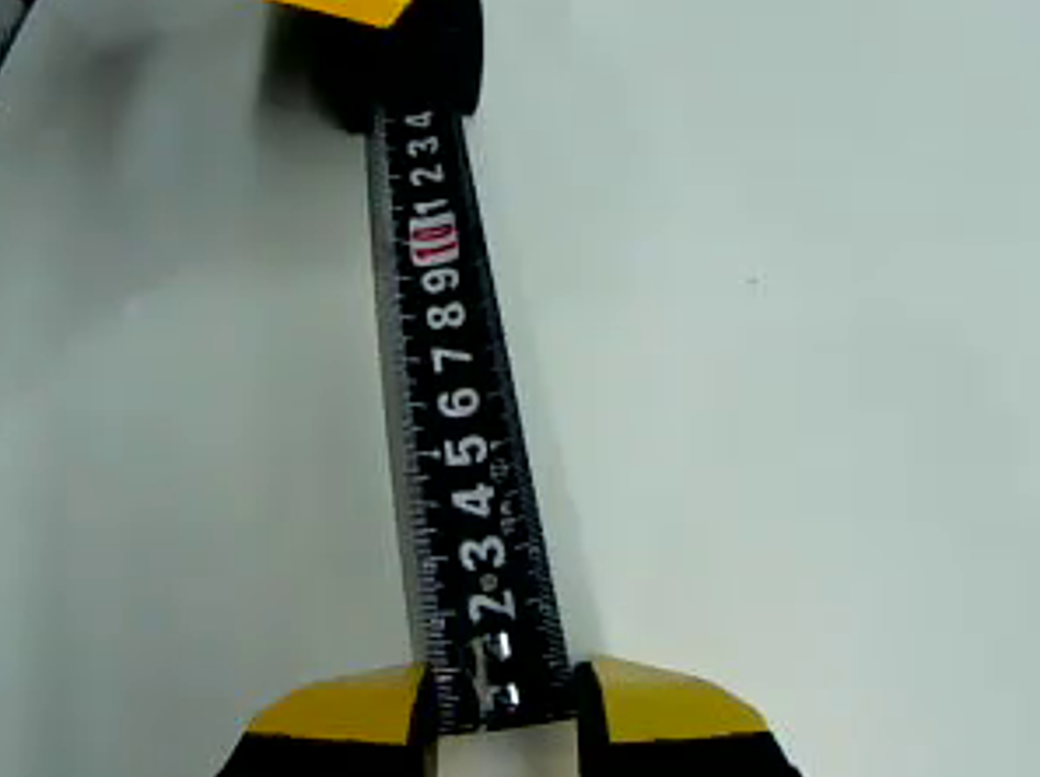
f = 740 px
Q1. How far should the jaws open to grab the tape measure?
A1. 0.025 m.

